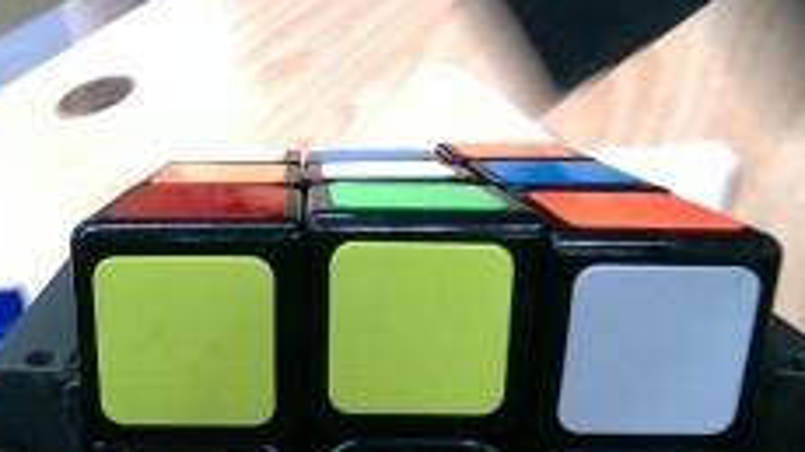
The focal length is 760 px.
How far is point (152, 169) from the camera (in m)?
0.370
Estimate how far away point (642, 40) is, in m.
0.116
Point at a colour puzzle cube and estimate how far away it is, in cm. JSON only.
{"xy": [418, 341], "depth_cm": 6.6}
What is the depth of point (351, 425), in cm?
6.9
